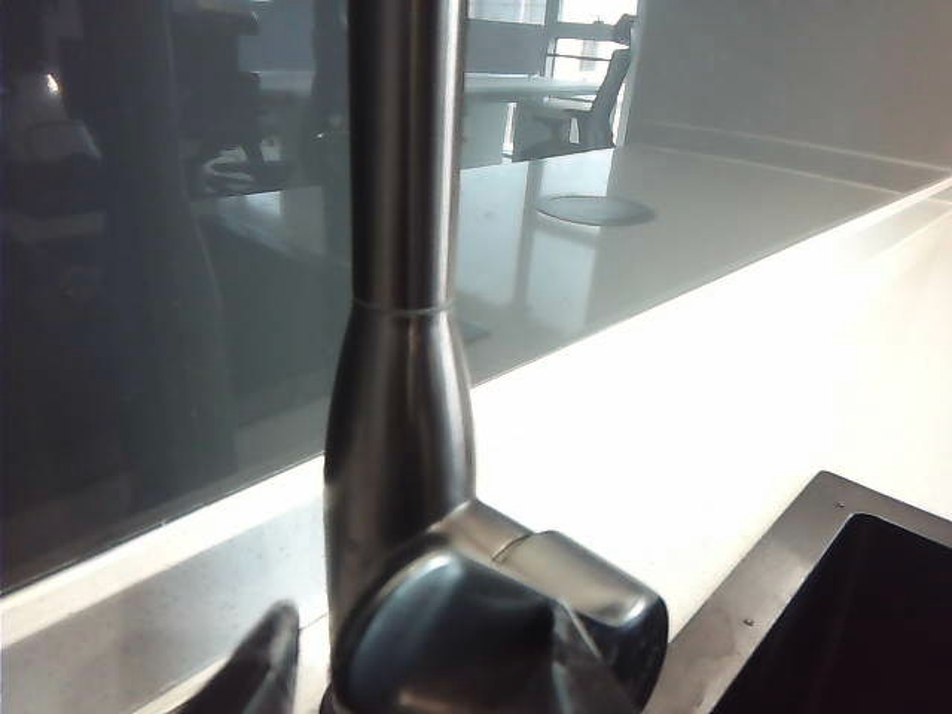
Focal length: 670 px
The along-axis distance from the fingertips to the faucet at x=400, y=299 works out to 7.9 cm.
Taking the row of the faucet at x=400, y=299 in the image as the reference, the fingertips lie below it.
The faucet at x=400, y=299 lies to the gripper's left.
